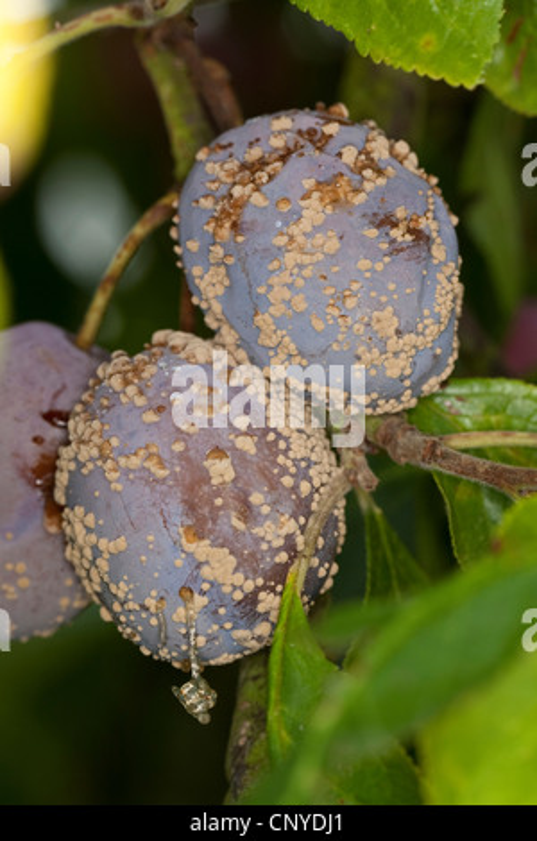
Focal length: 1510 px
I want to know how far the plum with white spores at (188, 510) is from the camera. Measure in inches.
8.1 inches

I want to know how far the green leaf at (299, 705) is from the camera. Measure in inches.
7.6 inches

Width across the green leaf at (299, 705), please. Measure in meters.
0.028 meters

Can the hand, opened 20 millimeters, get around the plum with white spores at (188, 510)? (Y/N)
N

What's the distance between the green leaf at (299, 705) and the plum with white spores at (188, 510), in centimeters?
3.1 centimeters

